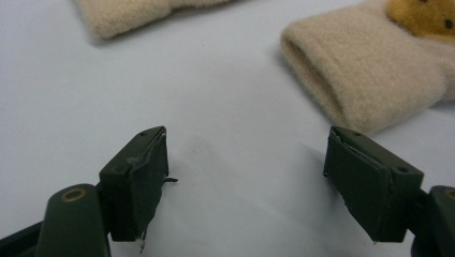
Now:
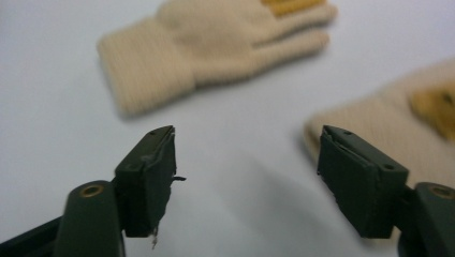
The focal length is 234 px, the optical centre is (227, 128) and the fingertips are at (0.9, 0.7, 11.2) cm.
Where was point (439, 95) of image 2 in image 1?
out of view
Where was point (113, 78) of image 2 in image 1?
[82, 1]
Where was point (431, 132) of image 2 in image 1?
[406, 30]
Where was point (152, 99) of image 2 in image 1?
[125, 19]
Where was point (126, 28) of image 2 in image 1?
out of view
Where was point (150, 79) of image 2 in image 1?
[122, 0]
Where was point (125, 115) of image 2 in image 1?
[97, 39]
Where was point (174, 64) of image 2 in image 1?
out of view
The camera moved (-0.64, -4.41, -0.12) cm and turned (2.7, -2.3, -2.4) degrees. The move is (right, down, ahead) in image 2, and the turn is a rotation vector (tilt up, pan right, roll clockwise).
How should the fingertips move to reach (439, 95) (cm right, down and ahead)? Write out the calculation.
Same point in image 1: out of view, so can't triangulate
Estimated depth ~ 12.8 cm
Right of the camera ~ 11.8 cm
Down from the camera ~ -1.8 cm
From the fingertips = (right, down, depth) - fingertips = (11.8, -1.8, 12.8) - (0.9, 0.7, 11.2) = (10.9, -2.5, 1.6) cm
Is that point where the fingertips would close? no
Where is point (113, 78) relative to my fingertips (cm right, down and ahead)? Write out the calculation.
Same point in image 1: (82, 1)
Lens distortion: small
Corrected for the turn = (82, 1) rotated by (-2.7, 2.3, 2.4) degrees = (103, 12)
Parallax in y = 12 - 78 = -66 px
Pixels from centre = 12 - 128 = -116 px
Depth = (focal length * move down - pixels from centre * move ahead) / parallax = (234 * (-4.41) - (-116) * (-0.12)) / (-66) = (-1031.94 - 13.92) / (-66) = -1045.86 / (-66) = 15.8 cm
Right of the camera = (x - centre x) * depth / focal length = (113 - 227) * 15.8 / 234 = -7.7 cm
Down from the camera = (y - centre y) * depth / focal length = (78 - 128) * 15.8 / 234 = -3.4 cm
From the fingertips = (right, down, depth) - fingertips = (-7.7, -3.4, 15.8) - (0.9, 0.7, 11.2) = (-8.6, -4.1, 4.6) cm
Is that point where the fingertips would close? no
